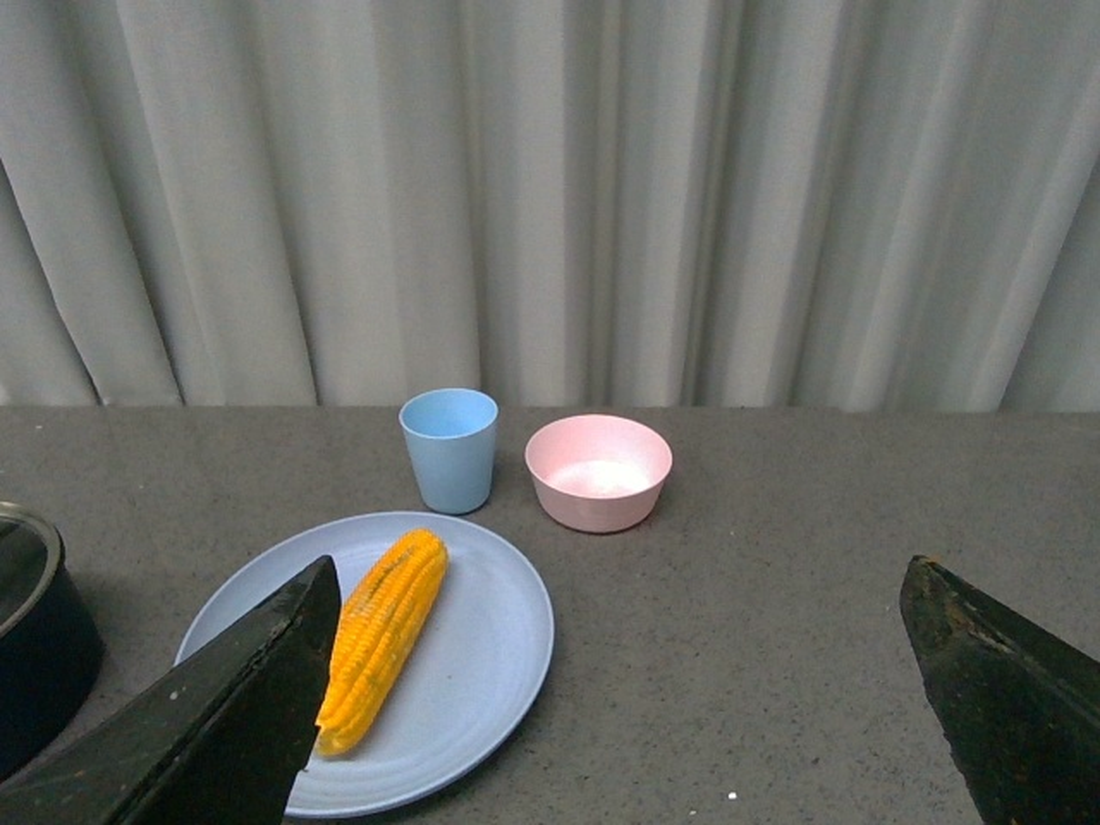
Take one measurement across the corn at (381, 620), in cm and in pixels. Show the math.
Physical size ≈ 15.9 cm
Opposite edges: (316, 752), (427, 529)
Size in the image = sqrt((427 - 316)^2 + (752 - 529)^2) = 249 px
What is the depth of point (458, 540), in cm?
50.6
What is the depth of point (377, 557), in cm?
50.0
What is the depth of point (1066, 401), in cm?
72.2
